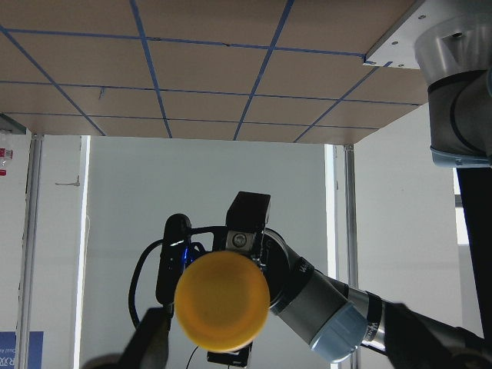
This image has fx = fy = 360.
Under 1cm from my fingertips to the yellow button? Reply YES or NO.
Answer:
NO
